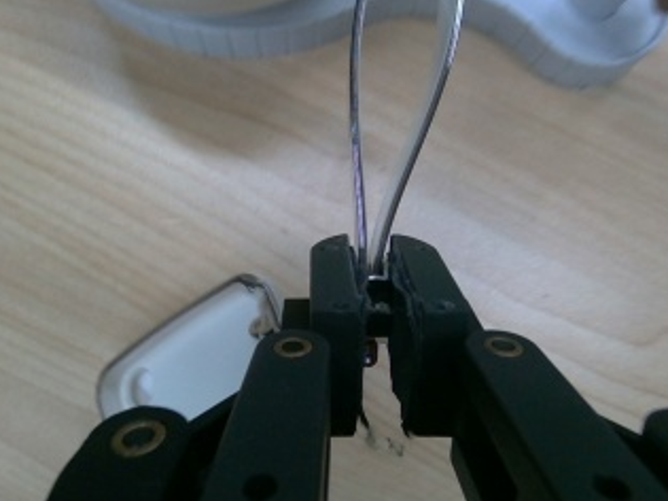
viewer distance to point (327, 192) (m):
0.166
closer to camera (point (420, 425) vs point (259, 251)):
point (420, 425)
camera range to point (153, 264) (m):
0.160
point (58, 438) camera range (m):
0.150
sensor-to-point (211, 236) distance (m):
0.162
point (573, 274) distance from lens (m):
0.166
